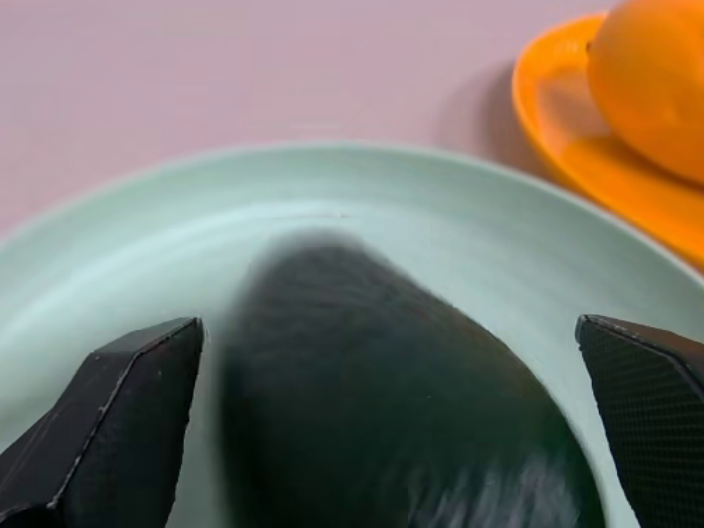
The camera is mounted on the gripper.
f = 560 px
Measured from the camera, the avocado near (x=411, y=469) is 6.9 cm away.
Measured from the camera, pixel (x=407, y=429) is 7.2 cm away.
Measured from the camera, pixel (x=666, y=187) is 18.9 cm away.
Measured from the camera, pixel (x=236, y=191) is 16.9 cm away.
Measured from the camera, pixel (x=136, y=426) is 7.1 cm away.
Measured from the camera, pixel (x=61, y=231) is 14.7 cm away.
